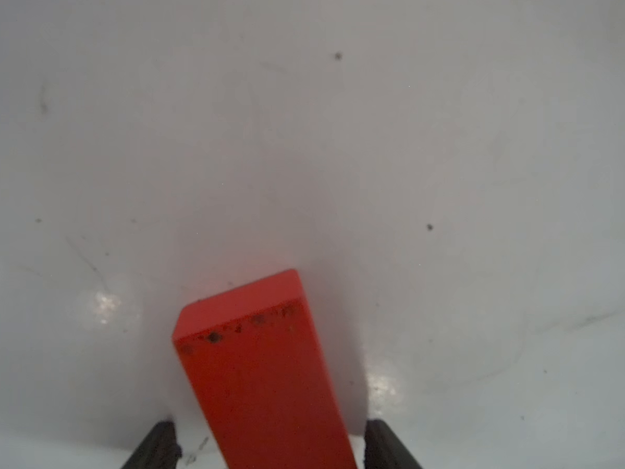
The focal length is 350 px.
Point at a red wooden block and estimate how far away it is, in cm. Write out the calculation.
Position in the image: (243, 337)
Endpoints: (211, 430), (331, 388)
Span in pixels = sqrt((331 - 211)^2 + (430 - 388)^2) = 127 px
Physical span ≈ 2.8 cm
Distance = focal length * physical span / span in pixels = 350 * 2.8 / 127 = 7.7 cm
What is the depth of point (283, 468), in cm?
8.1
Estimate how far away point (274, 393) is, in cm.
7.7
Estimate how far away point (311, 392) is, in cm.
7.7
